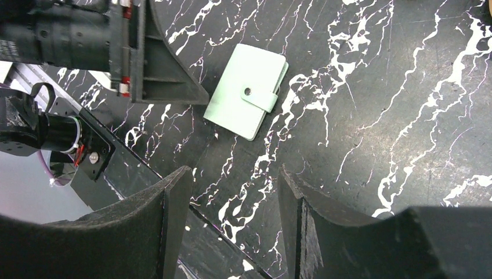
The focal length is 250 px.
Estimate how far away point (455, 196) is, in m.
0.223
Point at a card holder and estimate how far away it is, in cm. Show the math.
Location: (245, 96)
Opposite edges: (229, 129), (266, 51)
Size in the image = √((266 − 229)² + (129 − 51)²) = 86 px
True size ≈ 10.4 cm
Depth = focal length × true size / size in the image = 250 × 10.4 / 86 = 30.2 cm
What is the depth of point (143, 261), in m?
0.075
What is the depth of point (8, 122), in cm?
33.1
